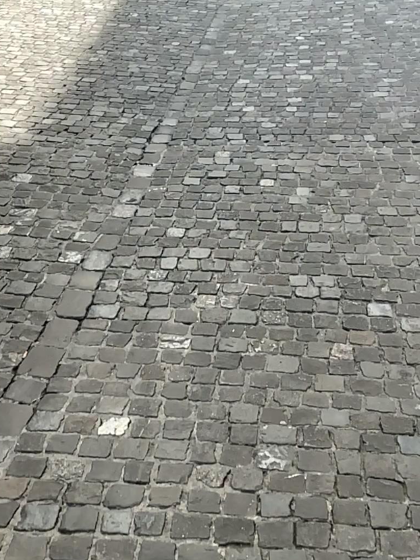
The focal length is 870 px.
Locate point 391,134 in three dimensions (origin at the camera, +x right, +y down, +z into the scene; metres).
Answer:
(1.03, -0.83, 4.90)

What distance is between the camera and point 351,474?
242cm

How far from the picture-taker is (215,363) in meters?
2.95

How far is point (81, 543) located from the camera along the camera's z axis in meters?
2.17

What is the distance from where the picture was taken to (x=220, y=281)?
11.4 feet

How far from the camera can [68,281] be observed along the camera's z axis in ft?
11.3

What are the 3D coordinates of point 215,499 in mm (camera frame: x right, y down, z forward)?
(16, 571, 2325)

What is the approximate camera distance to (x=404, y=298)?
334 centimetres

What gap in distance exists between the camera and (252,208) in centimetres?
408

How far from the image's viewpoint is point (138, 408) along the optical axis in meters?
2.71

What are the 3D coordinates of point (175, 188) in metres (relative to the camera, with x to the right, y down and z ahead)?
(-0.17, -0.46, 4.30)

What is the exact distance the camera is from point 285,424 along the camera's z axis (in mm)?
2629
